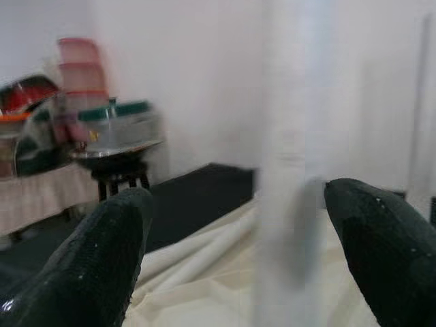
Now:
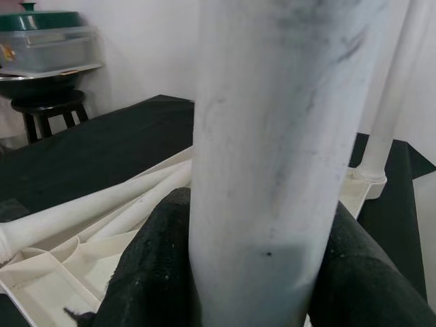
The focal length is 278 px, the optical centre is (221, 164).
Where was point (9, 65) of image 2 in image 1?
[93, 144]
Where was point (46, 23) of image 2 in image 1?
[123, 112]
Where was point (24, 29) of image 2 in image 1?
[107, 118]
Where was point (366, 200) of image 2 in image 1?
hidden
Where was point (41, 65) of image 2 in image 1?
[117, 143]
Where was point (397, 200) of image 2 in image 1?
out of view
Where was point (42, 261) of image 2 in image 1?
hidden
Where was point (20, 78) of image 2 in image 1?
[100, 154]
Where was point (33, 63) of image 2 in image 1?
[111, 142]
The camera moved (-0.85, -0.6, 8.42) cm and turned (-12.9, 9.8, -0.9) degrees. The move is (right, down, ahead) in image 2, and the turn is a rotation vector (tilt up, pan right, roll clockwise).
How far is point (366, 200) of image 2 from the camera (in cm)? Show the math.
In image 1: hidden, so can't triangulate
Depth ≈ 49.0 cm
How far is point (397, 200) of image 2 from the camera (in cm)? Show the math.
In image 1: out of view, so can't triangulate
Depth ≈ 49.3 cm
